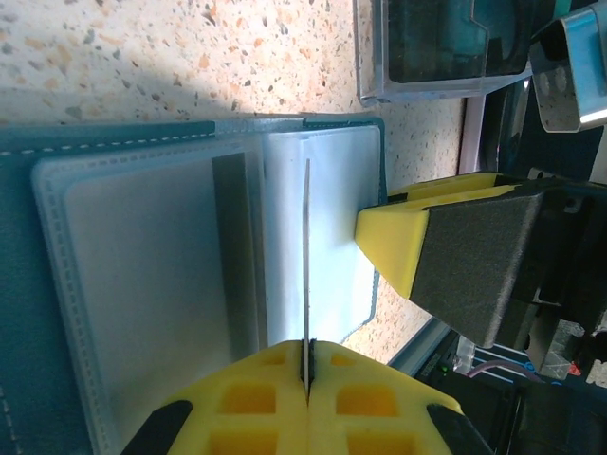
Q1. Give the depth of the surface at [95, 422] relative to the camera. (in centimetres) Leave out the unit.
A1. 8.1

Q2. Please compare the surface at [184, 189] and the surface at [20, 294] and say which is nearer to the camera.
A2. surface at [20, 294]

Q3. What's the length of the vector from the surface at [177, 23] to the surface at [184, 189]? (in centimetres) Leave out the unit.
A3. 3.9

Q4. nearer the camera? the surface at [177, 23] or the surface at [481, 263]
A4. surface at [177, 23]

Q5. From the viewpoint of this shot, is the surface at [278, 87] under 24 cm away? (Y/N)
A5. Y.

